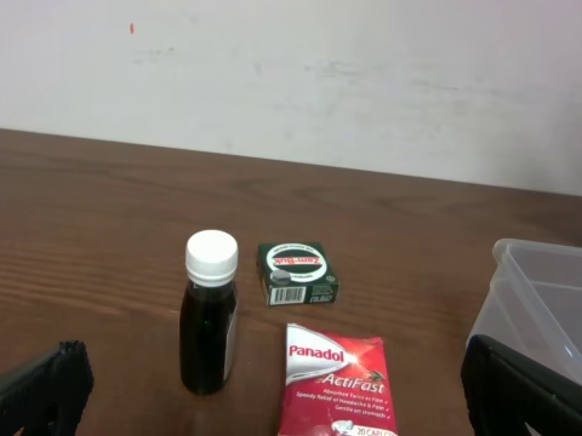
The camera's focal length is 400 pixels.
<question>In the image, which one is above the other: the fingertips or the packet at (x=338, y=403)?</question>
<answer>The fingertips</answer>
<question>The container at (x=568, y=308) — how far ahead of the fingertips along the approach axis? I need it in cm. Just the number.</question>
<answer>17.8</answer>
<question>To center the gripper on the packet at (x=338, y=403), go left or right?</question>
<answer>right</answer>
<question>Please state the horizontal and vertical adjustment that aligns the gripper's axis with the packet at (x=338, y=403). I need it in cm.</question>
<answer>right 4.3, then down 13.0</answer>
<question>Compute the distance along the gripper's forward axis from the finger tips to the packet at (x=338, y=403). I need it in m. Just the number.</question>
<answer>0.091</answer>
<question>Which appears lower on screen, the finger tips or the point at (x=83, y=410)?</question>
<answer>The point at (x=83, y=410)</answer>
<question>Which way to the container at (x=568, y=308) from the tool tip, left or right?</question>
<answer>right</answer>
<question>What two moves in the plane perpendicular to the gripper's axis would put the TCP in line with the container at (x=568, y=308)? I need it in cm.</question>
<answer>right 24.1, then down 12.9</answer>
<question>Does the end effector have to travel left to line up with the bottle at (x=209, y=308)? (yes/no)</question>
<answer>Yes</answer>
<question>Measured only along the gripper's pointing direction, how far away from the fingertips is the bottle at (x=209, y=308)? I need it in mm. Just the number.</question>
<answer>112</answer>
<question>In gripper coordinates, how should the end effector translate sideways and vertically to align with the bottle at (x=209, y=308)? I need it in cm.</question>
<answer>left 3.3, then down 7.5</answer>
